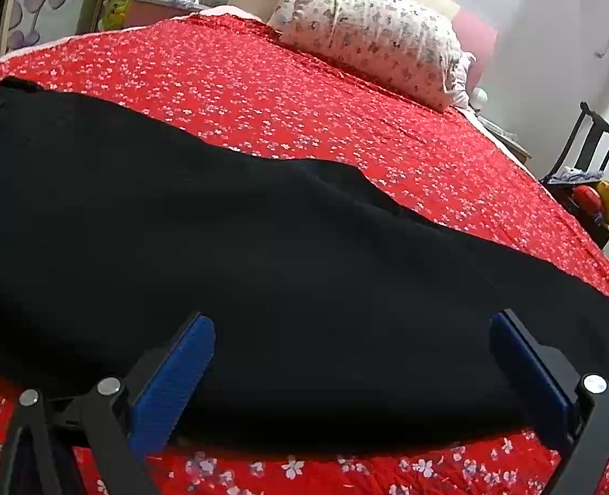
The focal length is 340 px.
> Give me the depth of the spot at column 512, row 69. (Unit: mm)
Close to 1611 mm.
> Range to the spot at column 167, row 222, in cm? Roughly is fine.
The depth is 18 cm.
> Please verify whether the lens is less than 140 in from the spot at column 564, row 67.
Yes.
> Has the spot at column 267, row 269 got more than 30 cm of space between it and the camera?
No.
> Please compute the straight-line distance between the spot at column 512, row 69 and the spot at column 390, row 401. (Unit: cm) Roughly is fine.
My estimate is 228 cm.
